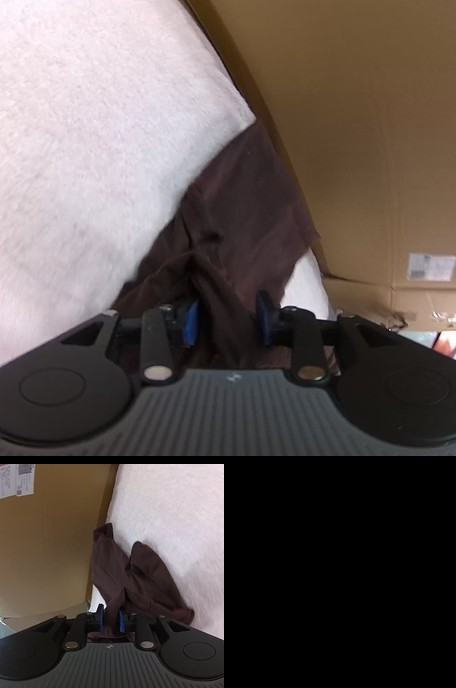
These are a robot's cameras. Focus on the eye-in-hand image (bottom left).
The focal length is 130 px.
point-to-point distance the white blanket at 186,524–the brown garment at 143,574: 99 mm.
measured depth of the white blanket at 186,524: 135 mm.
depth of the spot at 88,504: 284 mm.
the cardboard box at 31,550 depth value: 291 mm.
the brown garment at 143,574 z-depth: 195 mm.
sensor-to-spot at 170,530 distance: 162 mm.
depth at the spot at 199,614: 137 mm.
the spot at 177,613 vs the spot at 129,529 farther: The spot at 129,529.
